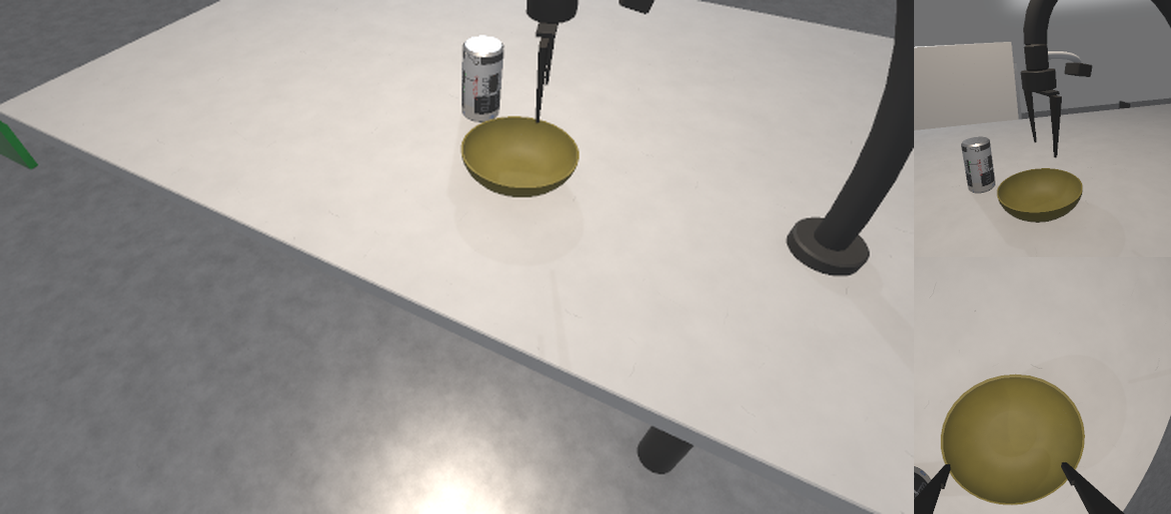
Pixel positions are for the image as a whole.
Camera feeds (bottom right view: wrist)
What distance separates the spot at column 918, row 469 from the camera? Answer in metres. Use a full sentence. The picture puts the spot at column 918, row 469 at a depth of 0.237m.
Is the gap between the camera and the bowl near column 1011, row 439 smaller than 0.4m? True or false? True.
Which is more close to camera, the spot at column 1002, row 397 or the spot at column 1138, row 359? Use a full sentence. Comparing the spot at column 1002, row 397 with the spot at column 1138, row 359, the nearer to the camera is the spot at column 1002, row 397.
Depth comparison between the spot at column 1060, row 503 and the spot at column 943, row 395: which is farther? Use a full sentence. For the spot at column 1060, row 503 versus the spot at column 943, row 395, the deeper object is the spot at column 1060, row 503.
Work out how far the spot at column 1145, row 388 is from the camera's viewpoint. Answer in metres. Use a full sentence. Seen from the camera, the spot at column 1145, row 388 lies at a depth of 0.301m.
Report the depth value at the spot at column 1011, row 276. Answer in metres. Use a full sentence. The distance between the lens and the spot at column 1011, row 276 is 0.235m.
